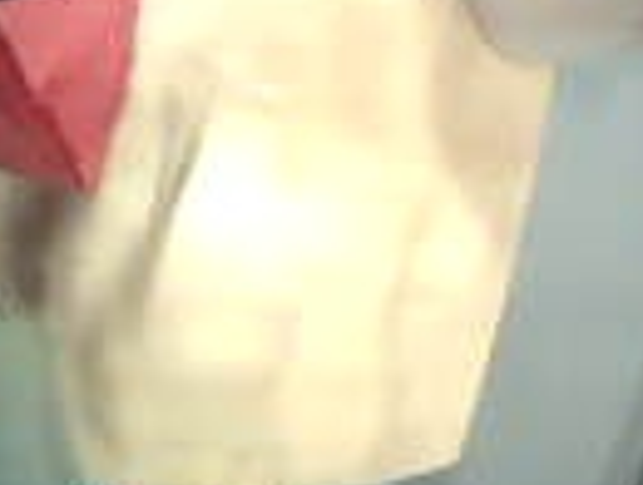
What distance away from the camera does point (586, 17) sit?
8.08 inches

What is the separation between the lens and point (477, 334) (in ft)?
1.45

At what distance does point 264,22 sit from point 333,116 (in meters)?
0.10

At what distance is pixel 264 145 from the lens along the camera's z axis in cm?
29.3

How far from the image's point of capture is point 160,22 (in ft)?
0.78

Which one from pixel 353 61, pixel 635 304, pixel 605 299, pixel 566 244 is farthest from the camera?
pixel 566 244

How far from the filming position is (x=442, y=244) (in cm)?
38.4

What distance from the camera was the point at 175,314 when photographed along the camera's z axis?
31.1 centimetres

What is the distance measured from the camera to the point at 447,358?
0.43 m

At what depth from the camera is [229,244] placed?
30.9 centimetres

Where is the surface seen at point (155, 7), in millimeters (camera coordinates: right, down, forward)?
(-131, -150, 233)

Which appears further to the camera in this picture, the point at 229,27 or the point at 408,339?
the point at 408,339

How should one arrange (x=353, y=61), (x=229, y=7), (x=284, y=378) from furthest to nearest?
1. (x=284, y=378)
2. (x=353, y=61)
3. (x=229, y=7)

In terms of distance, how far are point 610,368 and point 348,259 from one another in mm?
715

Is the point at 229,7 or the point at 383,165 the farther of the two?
the point at 383,165

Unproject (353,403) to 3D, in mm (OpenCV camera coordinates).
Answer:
(24, 166, 399)

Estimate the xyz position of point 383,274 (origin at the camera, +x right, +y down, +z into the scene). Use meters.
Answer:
(0.057, 0.031, 0.367)

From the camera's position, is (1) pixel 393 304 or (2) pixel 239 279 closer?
(2) pixel 239 279

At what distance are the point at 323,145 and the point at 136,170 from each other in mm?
145

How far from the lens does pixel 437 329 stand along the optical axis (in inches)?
16.25

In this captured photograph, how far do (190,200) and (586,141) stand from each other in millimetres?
844

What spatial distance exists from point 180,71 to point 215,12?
50mm

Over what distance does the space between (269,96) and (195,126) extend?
0.197ft
